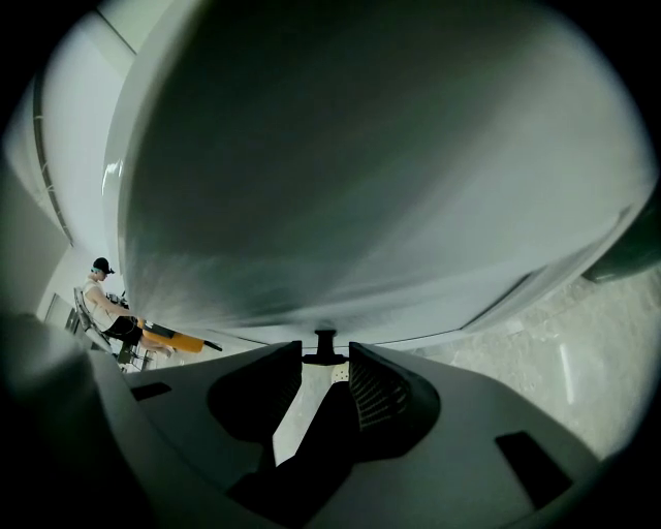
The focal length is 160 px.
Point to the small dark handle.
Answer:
(325, 346)

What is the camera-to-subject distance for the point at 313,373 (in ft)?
1.916

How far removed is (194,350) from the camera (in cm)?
78.0

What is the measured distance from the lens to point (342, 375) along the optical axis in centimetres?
50.1
